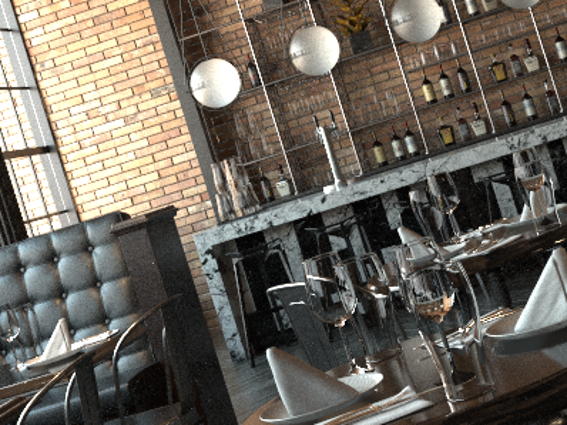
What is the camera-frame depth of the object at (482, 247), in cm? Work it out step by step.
Opposite edges: (451, 256), (521, 235)
Actual span parallel to the image plane: about 22.3 cm
Apparent span = sqrt((521 - 451)^2 + (256 - 235)^2) = 73 px
Focal length: about 1260 px
Depth = focal length * actual span / apparent span = 1260 * 22.3 / 73 = 384.9 cm
